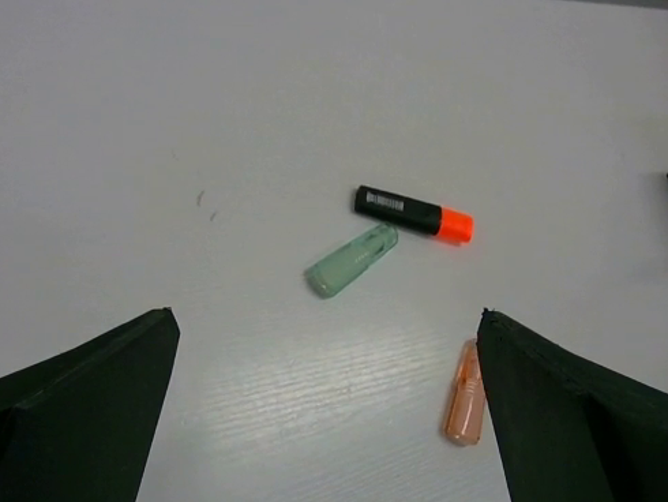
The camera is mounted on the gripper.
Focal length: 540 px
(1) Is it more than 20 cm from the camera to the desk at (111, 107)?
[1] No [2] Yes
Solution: [2]
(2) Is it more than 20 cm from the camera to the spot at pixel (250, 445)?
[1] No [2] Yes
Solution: [2]
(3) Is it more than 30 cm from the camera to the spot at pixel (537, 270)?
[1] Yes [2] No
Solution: [1]
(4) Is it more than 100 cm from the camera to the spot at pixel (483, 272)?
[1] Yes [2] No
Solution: [2]
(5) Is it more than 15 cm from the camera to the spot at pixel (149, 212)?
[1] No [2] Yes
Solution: [2]
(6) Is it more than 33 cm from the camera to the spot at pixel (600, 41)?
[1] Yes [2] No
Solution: [1]
